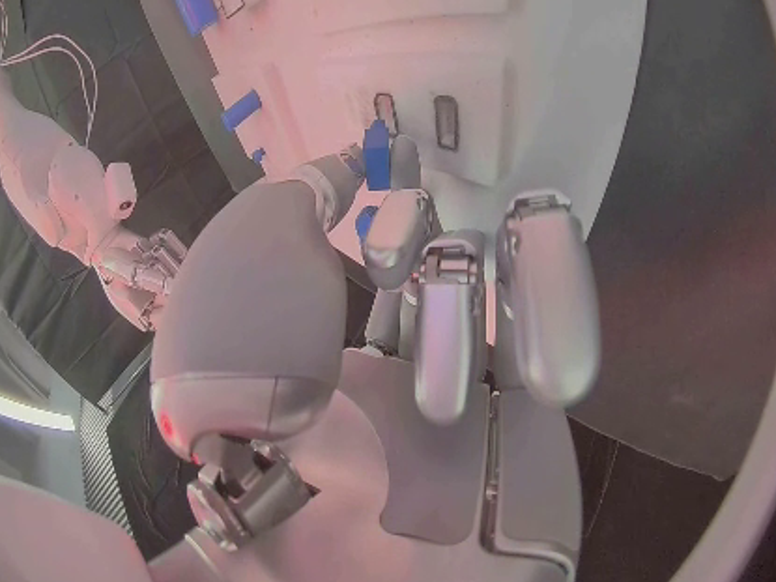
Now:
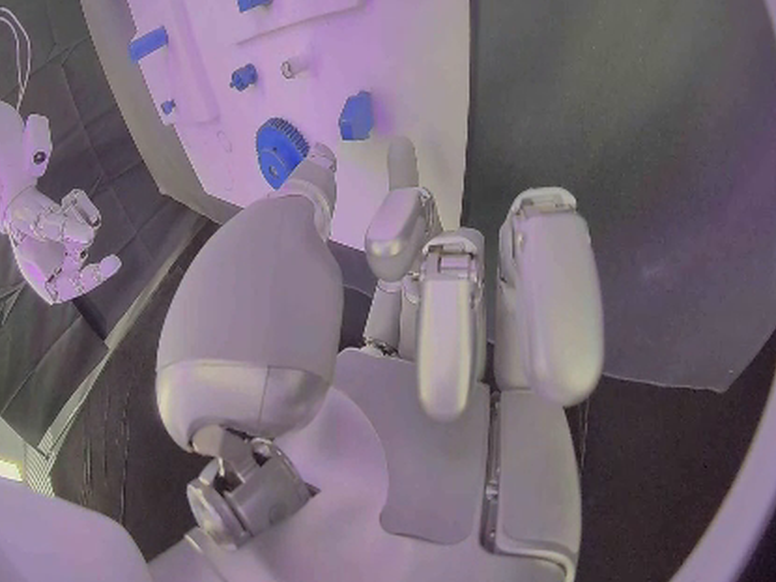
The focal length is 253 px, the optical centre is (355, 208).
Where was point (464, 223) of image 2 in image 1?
hidden
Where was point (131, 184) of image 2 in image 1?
[199, 170]
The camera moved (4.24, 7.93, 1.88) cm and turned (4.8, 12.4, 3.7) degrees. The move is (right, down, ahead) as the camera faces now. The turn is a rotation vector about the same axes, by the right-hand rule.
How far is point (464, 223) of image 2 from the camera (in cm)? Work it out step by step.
Same point in image 1: hidden, so can't triangulate
Depth ≈ 16.9 cm
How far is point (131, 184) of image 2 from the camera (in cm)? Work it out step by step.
Same point in image 1: (199, 170)
Lens distortion: too large to triangulate
Depth ≈ 88.8 cm
